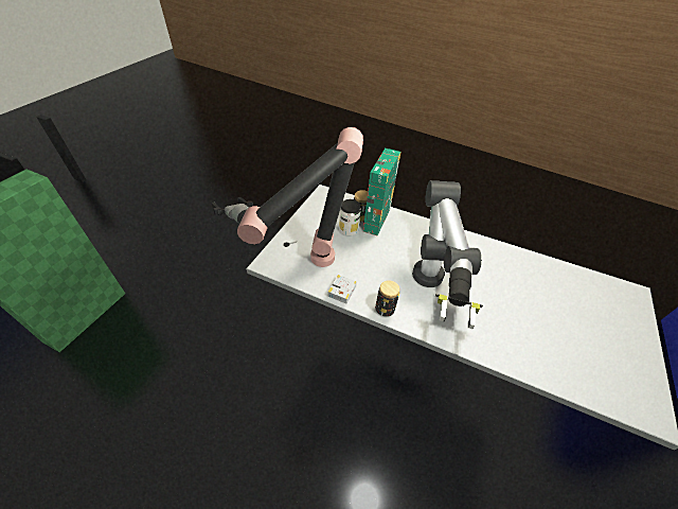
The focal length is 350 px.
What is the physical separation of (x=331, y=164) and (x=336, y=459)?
1.38 m

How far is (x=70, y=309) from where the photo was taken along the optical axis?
1.90 metres

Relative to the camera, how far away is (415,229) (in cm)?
145.5

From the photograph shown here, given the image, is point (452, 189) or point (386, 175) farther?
point (386, 175)

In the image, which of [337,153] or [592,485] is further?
[592,485]

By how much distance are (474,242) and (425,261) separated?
333 mm

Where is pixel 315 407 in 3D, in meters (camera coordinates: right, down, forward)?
(-0.122, 0.782, 1.786)

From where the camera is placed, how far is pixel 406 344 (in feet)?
6.74

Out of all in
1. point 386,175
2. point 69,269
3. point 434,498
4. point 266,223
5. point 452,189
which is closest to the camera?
point 266,223

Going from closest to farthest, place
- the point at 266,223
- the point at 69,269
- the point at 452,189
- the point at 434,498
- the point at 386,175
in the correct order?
the point at 266,223, the point at 452,189, the point at 386,175, the point at 434,498, the point at 69,269

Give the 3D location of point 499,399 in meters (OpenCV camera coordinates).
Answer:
(0.850, 0.766, 1.853)

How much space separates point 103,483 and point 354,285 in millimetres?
1444

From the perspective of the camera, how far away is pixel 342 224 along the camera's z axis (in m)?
1.38

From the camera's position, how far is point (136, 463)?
158.7 cm

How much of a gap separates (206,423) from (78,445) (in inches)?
22.38

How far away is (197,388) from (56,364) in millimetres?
795

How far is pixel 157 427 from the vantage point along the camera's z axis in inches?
66.64

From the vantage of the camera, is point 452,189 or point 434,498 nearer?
point 452,189

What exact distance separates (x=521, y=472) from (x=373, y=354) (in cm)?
87.1

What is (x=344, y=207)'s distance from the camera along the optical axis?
133.1 cm

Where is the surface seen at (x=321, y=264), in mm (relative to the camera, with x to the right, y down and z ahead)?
(-64, 37, 1279)

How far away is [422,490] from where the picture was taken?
1560mm

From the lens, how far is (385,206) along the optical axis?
4.477 ft
